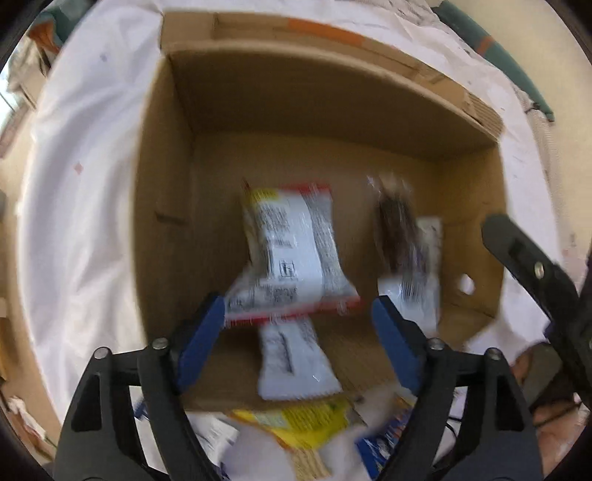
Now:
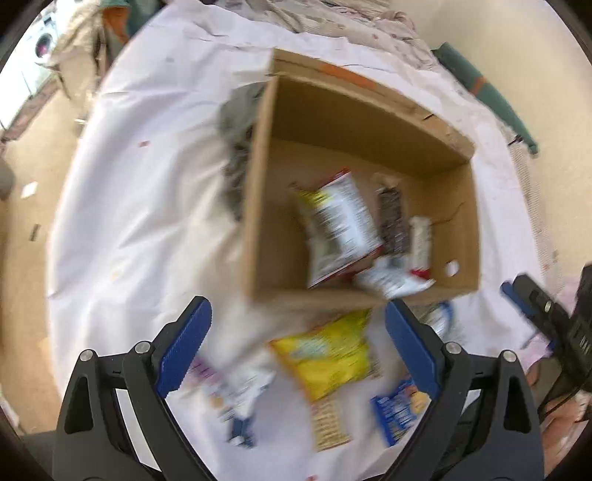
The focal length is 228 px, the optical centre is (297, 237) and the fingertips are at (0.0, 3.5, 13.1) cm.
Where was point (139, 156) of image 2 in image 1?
[75, 184]
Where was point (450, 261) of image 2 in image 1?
[465, 274]
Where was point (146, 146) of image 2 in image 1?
[81, 170]
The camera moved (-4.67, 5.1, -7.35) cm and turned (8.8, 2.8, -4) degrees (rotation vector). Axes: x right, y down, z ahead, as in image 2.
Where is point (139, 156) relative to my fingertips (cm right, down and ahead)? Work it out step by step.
Match in image 1: (75, 184)
Lens distortion: too large to triangulate
Depth by eye ≈ 22.4 cm
Right of the camera ≈ -19.9 cm
Down from the camera ≈ -10.3 cm
From the fingertips = (right, down, depth) - fingertips = (-19.9, -10.3, 22.4) - (0.0, 3.5, 13.1) = (-19.9, -13.8, 9.3) cm
Would the fingertips close on that exact spot? no
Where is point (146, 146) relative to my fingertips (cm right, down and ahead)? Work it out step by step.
Match in image 1: (81, 170)
Lens distortion: too large to triangulate
Depth by eye ≈ 23.0 cm
Right of the camera ≈ -19.4 cm
Down from the camera ≈ -11.8 cm
From the fingertips = (right, down, depth) - fingertips = (-19.4, -11.8, 23.0) - (0.0, 3.5, 13.1) = (-19.4, -15.3, 9.9) cm
Would the fingertips close on that exact spot? no
